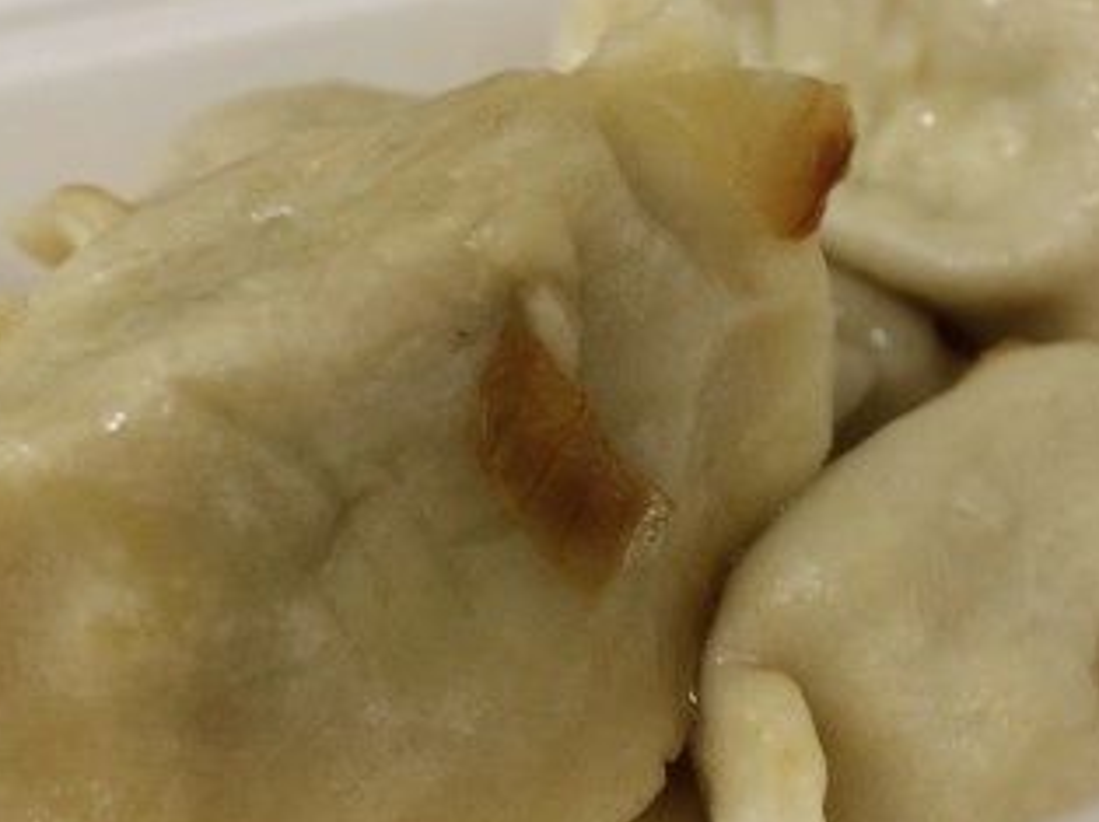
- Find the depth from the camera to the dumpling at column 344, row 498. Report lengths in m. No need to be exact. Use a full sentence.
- The distance between the lens and the dumpling at column 344, row 498 is 0.23 metres.
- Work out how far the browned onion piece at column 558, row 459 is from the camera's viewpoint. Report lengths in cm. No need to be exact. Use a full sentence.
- The range from the camera to the browned onion piece at column 558, row 459 is 24 centimetres.
